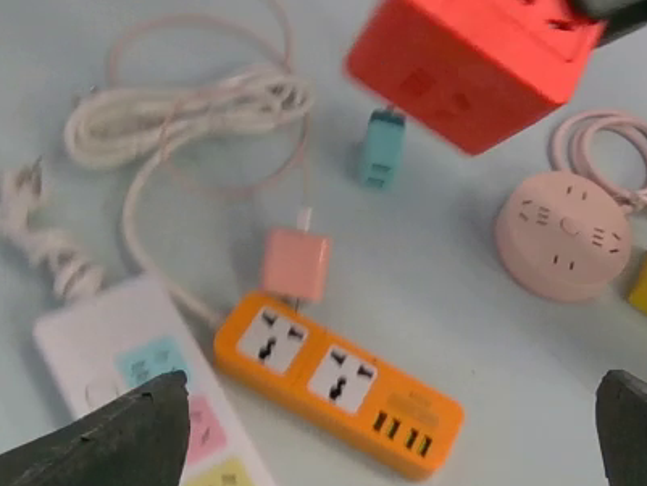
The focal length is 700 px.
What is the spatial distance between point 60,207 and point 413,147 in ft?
0.867

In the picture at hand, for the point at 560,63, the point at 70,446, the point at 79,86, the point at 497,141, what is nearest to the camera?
the point at 70,446

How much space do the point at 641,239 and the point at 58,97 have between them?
1.520ft

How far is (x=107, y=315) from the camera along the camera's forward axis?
0.426 m

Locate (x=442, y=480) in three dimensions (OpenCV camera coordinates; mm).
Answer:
(77, 152, 430)

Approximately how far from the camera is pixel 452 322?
1.599ft

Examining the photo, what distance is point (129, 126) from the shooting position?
49.8 centimetres

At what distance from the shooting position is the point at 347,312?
48.1cm

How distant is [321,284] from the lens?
461 mm

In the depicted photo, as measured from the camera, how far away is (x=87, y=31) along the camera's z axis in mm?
573

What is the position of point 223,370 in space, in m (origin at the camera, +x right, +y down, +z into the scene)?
(-0.062, 0.081, 0.441)

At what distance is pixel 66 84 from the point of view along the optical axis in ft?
1.788

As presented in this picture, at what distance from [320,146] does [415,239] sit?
0.347ft

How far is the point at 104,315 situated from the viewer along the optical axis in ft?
1.396

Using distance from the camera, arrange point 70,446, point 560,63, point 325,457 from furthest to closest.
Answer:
point 325,457, point 560,63, point 70,446

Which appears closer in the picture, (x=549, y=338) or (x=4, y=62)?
(x=549, y=338)

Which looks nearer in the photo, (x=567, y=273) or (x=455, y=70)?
(x=455, y=70)

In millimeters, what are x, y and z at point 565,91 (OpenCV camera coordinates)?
(72, -45, 202)

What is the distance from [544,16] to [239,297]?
0.317 m

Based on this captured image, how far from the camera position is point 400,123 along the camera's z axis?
516mm

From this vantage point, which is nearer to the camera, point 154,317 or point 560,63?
point 560,63

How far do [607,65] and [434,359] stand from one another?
35.8 cm

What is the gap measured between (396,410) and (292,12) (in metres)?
0.366
